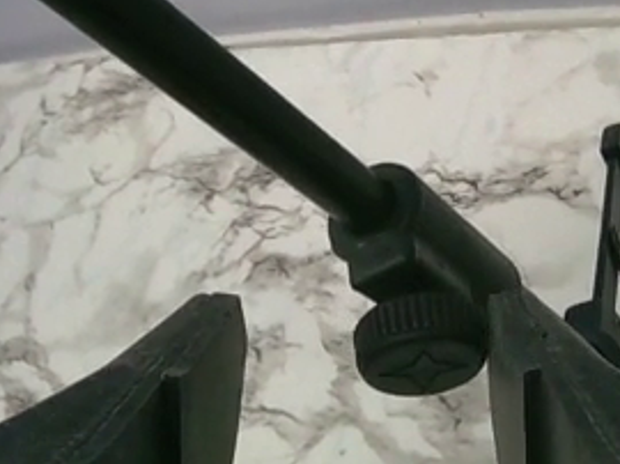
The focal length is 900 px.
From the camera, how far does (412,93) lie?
402mm

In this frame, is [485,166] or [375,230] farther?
[485,166]

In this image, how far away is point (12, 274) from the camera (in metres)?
0.549

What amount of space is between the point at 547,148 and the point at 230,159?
18.2 centimetres

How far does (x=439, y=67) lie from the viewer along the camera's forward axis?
1.305ft

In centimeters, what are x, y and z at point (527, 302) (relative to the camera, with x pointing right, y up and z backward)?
(3.3, -1.0, -13.3)

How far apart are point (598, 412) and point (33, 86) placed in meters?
0.620

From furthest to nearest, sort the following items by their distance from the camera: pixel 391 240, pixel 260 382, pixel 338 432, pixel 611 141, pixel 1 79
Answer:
pixel 1 79, pixel 260 382, pixel 338 432, pixel 611 141, pixel 391 240

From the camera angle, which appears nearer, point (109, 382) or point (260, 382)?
point (109, 382)

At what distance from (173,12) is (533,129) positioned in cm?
25.2

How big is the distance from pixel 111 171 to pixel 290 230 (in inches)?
6.51

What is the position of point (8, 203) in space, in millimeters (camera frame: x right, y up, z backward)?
(-191, 19, -595)

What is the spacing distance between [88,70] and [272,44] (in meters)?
0.175

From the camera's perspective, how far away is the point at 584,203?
316 mm

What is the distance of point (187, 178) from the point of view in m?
0.482

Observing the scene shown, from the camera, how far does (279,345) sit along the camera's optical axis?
38.2cm

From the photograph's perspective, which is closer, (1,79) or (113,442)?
(113,442)

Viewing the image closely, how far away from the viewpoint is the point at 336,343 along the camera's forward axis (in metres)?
0.363

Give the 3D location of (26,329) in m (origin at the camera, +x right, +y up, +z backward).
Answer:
(-0.154, -0.053, -0.511)

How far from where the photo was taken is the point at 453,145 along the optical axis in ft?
1.216

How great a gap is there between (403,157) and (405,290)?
0.243 metres

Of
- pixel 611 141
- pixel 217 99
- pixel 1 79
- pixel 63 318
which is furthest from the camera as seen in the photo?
pixel 1 79

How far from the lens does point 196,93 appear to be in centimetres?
12.4
